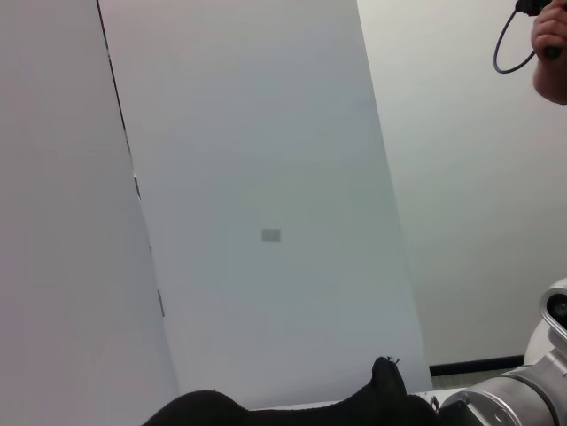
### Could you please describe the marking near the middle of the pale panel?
A small grey rectangle

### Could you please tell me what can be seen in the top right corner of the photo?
A person's hand and forearm

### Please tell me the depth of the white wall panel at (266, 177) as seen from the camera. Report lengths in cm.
86

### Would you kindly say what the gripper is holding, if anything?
The gripper doesn't appear to be holding anything.

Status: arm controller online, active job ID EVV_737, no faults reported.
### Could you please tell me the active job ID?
EVV_737

